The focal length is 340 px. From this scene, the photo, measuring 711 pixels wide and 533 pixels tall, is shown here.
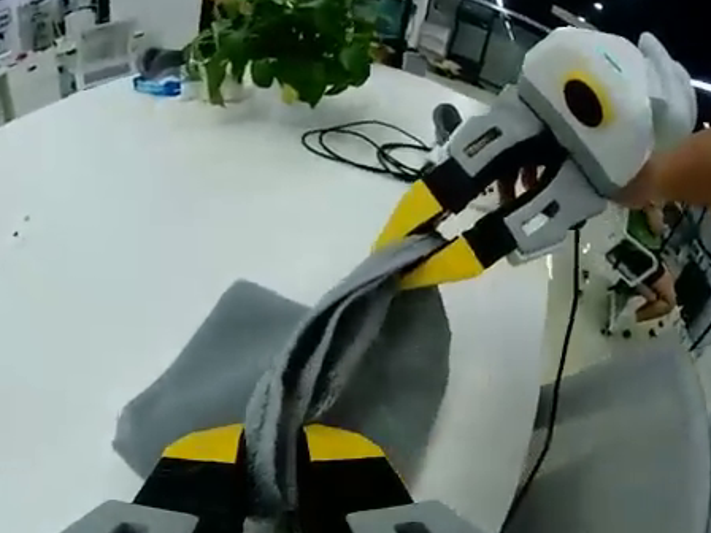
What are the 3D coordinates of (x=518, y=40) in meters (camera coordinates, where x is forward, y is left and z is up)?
(4.684, -3.273, 4.100)

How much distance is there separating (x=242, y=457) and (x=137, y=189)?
412 mm

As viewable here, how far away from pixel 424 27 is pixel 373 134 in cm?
630.4

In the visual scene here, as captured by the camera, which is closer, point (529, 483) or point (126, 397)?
point (126, 397)

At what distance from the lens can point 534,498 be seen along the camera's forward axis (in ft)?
0.730

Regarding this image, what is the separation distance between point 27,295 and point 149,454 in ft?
0.711

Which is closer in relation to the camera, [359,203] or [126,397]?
[126,397]

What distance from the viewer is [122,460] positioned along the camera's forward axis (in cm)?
16.0

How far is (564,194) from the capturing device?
6.29 inches

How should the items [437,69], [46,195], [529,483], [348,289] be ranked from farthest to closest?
1. [437,69]
2. [46,195]
3. [529,483]
4. [348,289]

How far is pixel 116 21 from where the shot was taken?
5.059 ft

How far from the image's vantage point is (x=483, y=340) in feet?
1.102

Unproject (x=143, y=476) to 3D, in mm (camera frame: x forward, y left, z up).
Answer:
(157, 132, -141)

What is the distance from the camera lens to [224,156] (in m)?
0.470

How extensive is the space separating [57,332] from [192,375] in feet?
0.458

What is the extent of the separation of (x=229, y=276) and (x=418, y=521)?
29.0 cm

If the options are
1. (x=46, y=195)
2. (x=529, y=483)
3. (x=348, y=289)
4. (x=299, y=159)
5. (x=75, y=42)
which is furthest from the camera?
(x=75, y=42)

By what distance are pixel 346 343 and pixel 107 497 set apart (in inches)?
7.65

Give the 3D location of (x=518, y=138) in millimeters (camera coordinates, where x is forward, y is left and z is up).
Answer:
(168, -96, 72)

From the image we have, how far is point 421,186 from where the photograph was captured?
0.177m

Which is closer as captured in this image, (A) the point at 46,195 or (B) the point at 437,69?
(A) the point at 46,195

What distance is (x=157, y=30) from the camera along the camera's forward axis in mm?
1844

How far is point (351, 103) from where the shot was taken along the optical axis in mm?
815
